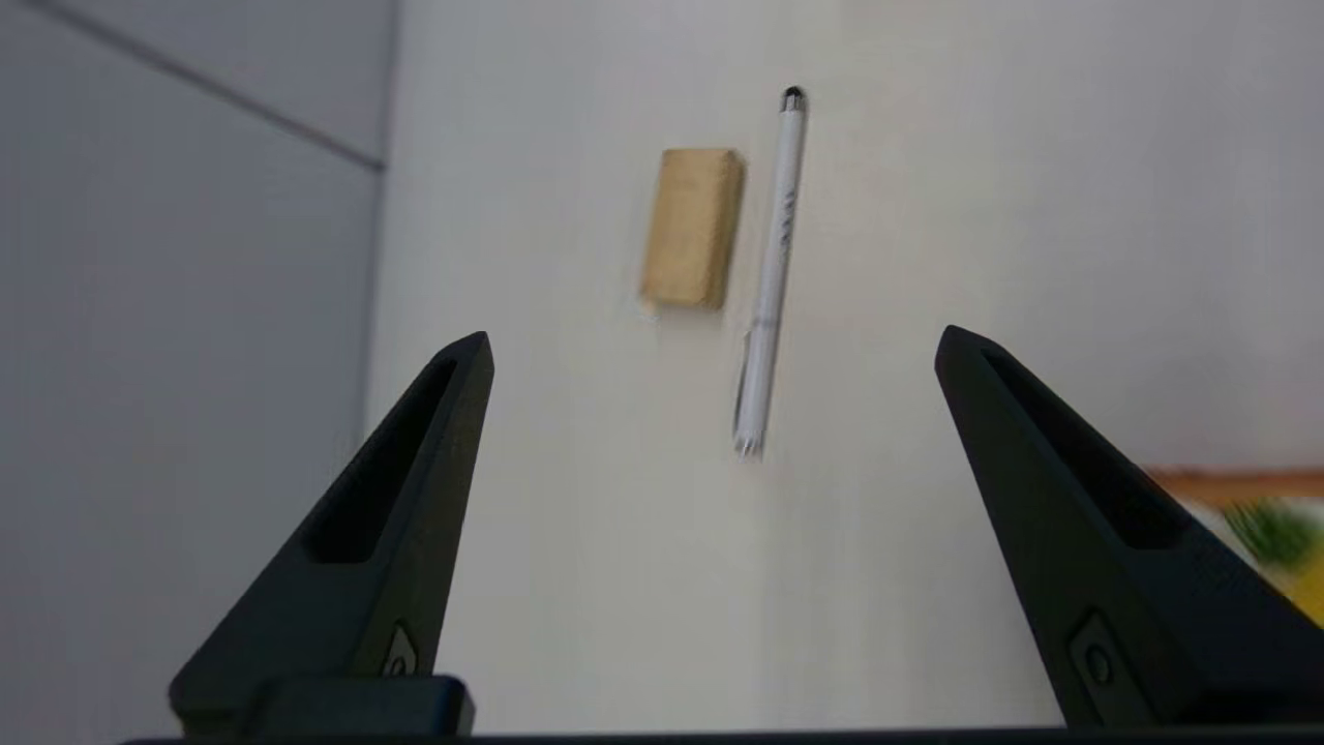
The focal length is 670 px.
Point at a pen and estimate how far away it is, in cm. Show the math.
Location: (770, 270)
Opposite edges: (746, 456), (796, 87)
Apparent size = √((796 - 746)² + (456 - 87)²) = 372 px
True size ≈ 14.9 cm
Depth = focal length × true size / apparent size = 670 × 14.9 / 372 = 26.8 cm
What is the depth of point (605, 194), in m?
0.302
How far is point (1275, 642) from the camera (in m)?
0.064
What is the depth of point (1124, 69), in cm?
21.9
